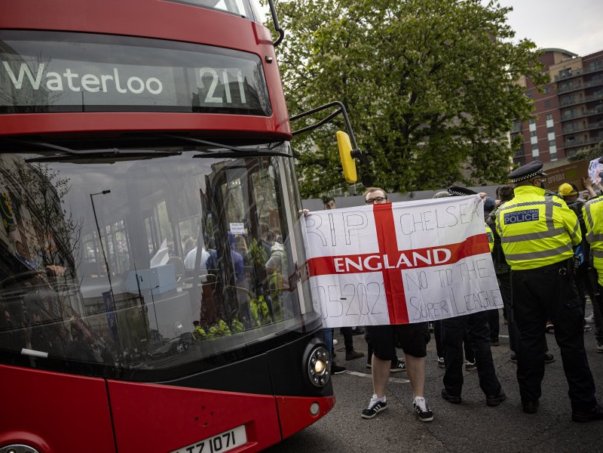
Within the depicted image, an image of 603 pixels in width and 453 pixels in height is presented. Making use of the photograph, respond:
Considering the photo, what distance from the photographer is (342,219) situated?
4.81 metres

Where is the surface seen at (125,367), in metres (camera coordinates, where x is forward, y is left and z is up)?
(2.93, 1.01, -0.81)

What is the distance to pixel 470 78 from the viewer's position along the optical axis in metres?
19.4

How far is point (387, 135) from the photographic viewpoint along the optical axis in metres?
17.9

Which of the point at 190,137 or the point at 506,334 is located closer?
the point at 190,137

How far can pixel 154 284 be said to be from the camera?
3.08 meters

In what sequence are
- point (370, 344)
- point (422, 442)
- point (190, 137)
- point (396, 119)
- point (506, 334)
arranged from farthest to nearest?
point (396, 119) → point (506, 334) → point (370, 344) → point (422, 442) → point (190, 137)

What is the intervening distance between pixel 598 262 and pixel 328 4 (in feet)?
57.2

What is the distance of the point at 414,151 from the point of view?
1914 centimetres

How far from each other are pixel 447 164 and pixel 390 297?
15.9 meters

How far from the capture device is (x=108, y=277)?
297 cm

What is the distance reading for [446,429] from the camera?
14.1ft

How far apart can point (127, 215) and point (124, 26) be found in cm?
122

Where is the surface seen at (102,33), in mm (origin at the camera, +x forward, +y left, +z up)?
(3157, 1234, 1196)

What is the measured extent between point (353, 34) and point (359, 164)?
15.0ft

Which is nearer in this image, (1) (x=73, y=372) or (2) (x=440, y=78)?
(1) (x=73, y=372)

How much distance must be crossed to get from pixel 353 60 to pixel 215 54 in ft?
49.5

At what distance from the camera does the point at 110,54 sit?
317cm

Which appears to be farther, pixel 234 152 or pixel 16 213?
pixel 234 152

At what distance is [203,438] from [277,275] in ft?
3.79

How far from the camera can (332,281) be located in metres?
4.76

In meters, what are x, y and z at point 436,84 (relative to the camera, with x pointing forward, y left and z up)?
(19.22, -5.02, 5.25)

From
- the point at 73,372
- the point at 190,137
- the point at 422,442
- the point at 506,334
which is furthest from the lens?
the point at 506,334
